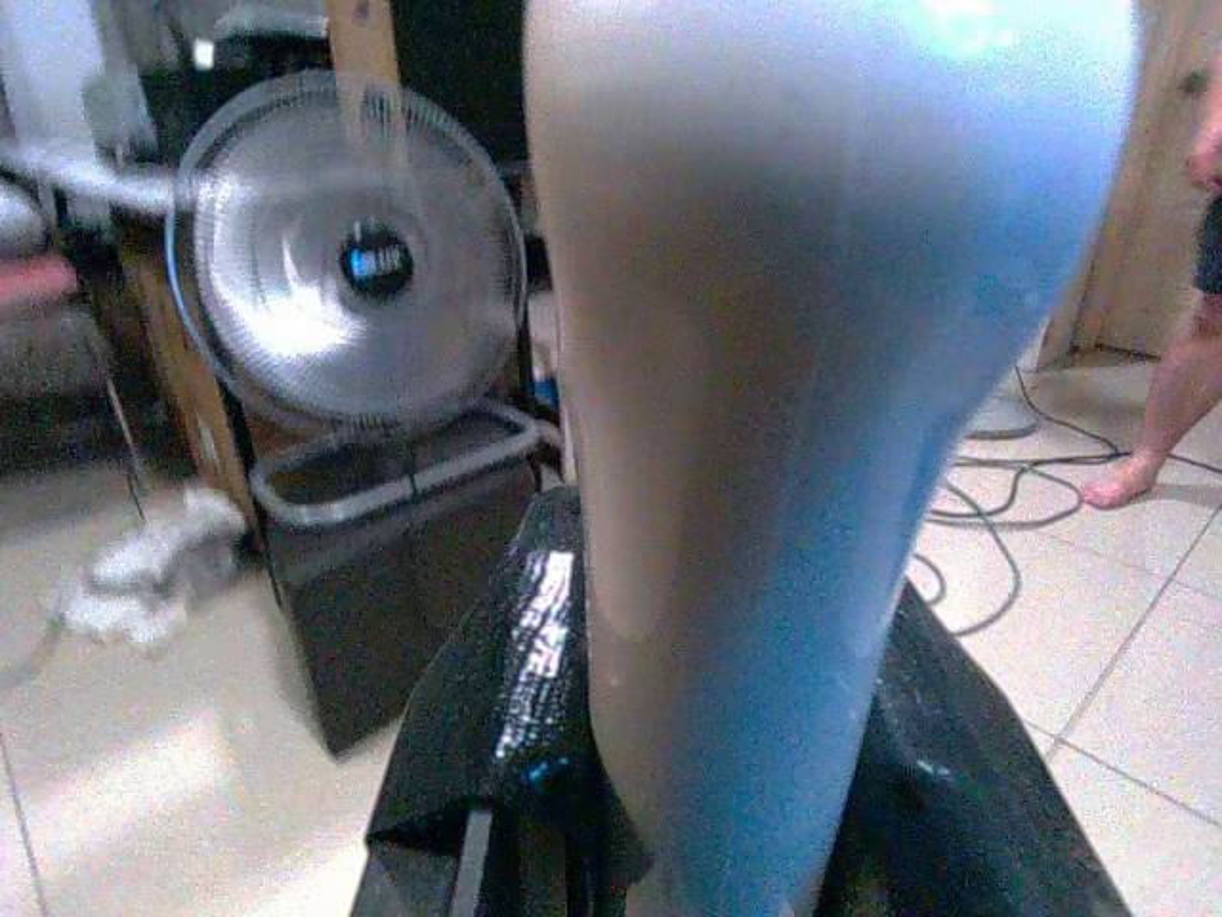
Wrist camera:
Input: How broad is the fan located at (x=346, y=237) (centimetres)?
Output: 41.6 centimetres
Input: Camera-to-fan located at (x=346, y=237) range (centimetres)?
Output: 90.5 centimetres
